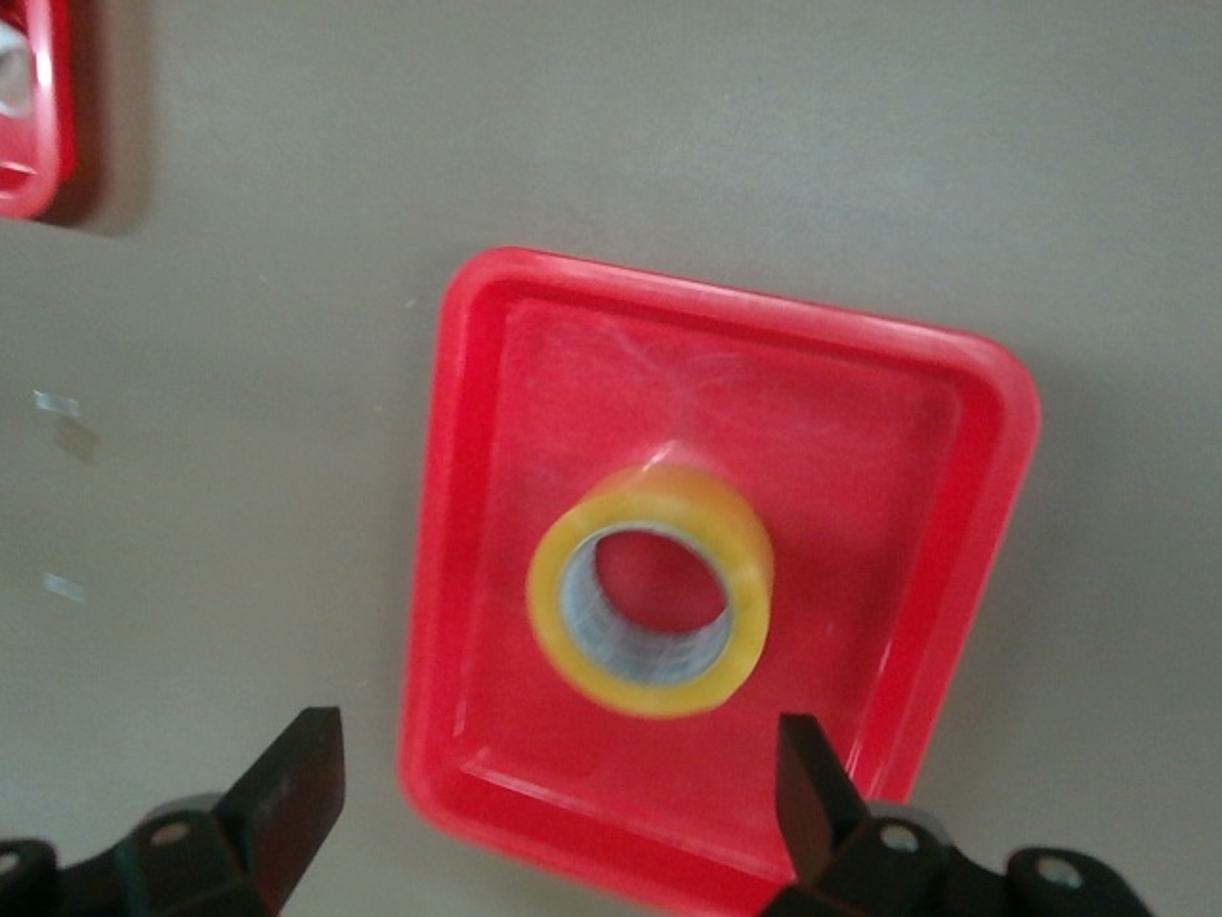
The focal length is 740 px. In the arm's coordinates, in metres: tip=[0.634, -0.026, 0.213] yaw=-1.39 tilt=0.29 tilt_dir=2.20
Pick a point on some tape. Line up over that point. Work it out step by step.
Tape: pixel (638, 669)
Going straight down, the gripper lands at: (684, 510)
Error right in the image ~ -0.024 m
Error up in the image ~ -0.087 m
Image right, in the arm's axes = (cos(yaw), sin(yaw)) = (cos(-1.39), sin(-1.39)) = (0.180, -0.984)
Image up, in the arm's axes = (-sin(yaw), cos(yaw)) = (0.984, 0.180)
Move = error right * image right + error up * image up = -0.024 * (0.180, -0.984) + (-0.087) * (0.984, 0.180) = (-0.090, 0.008) m
New position = tip + move = (0.634, -0.026) + (-0.090, 0.008) = (0.544, -0.018) m
Length of the move = sqrt((-0.090)**2 + 0.008**2) = 0.090 m
Lined up already (within 0.02 m)? 0.090 >= 0.02, so no
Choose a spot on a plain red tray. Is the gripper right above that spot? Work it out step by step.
Plain red tray: pixel (875, 438)
Going straight down, the gripper lands at: (684, 510)
Error right in the image ~ 0.081 m
Error up in the image ~ 0.025 m
Image right, in the arm's axes = (cos(yaw), sin(yaw)) = (cos(-1.39), sin(-1.39)) = (0.180, -0.984)
Image up, in the arm's axes = (-sin(yaw), cos(yaw)) = (0.984, 0.180)
Move = error right * image right + error up * image up = 0.081 * (0.180, -0.984) + 0.025 * (0.984, 0.180) = (0.039, -0.075) m
New position = tip + move = (0.634, -0.026) + (0.039, -0.075) = (0.673, -0.101) m
Length of the move = sqrt(0.039**2 + (-0.075)**2) = 0.085 m
Lined up (within 0.02 m)? 0.085 >= 0.02, so no
